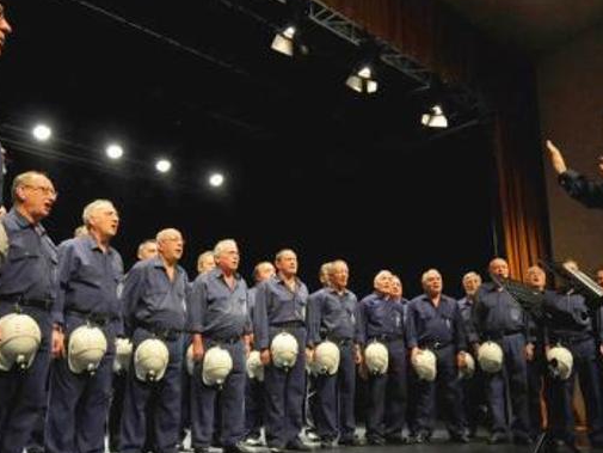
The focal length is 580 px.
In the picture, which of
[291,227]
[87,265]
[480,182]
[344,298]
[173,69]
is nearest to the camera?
[87,265]

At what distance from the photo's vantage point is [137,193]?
421 inches

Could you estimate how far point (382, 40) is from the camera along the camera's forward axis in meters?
6.93

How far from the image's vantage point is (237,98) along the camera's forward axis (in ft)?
30.4

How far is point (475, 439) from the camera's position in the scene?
6.58m

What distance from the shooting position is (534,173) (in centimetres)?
898

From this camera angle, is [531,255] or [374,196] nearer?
[531,255]

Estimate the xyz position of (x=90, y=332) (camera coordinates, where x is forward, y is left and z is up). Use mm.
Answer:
(3942, 1436, -723)

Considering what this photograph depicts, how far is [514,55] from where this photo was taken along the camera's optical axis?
9300mm

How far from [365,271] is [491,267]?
4.92m

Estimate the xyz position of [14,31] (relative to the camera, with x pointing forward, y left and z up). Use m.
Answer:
(6.94, 3.38, 2.29)

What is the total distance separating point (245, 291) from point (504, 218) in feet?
14.5

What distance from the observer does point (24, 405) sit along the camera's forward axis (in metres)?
3.61

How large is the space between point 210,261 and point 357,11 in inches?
130

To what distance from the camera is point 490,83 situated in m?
8.64

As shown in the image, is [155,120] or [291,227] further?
[291,227]

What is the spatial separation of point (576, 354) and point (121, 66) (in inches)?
261

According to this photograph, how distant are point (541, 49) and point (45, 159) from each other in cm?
795

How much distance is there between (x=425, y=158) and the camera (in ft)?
34.4

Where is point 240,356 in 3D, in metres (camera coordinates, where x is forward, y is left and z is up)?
(5.47, 0.57, -1.23)

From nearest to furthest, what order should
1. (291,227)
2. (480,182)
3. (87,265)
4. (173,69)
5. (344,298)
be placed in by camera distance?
(87,265) → (344,298) → (173,69) → (480,182) → (291,227)

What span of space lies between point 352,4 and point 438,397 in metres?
5.31

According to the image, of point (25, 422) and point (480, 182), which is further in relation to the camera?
point (480, 182)
